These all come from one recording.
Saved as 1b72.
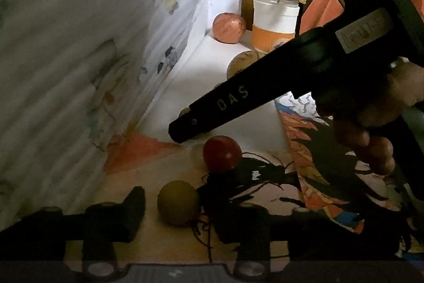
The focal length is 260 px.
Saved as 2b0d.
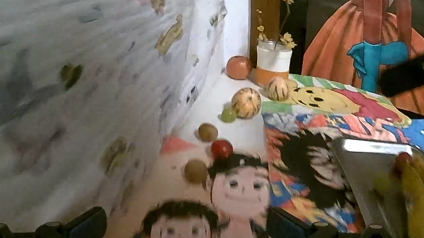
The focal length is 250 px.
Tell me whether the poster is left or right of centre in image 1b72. left
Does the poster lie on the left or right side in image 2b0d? right
